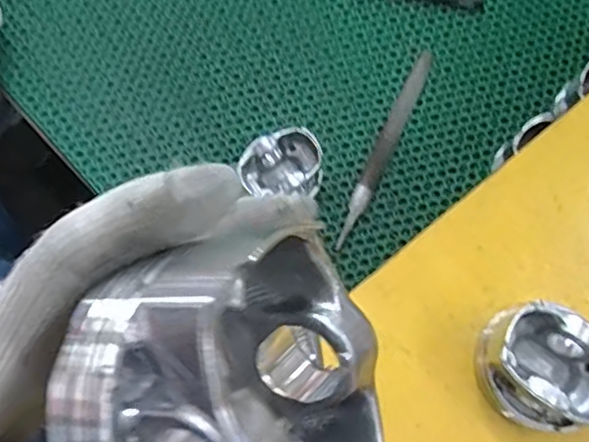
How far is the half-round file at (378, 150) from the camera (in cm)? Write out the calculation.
Endpoints: (430, 52), (336, 249)
Physical size: about 22.8 cm
Apparent size = sqrt((430 - 336)^2 + (249 - 52)^2) = 218 px
Focal length: about 610 px
Distance = focal length * physical size / apparent size = 610 * 22.8 / 218 = 63.8 cm
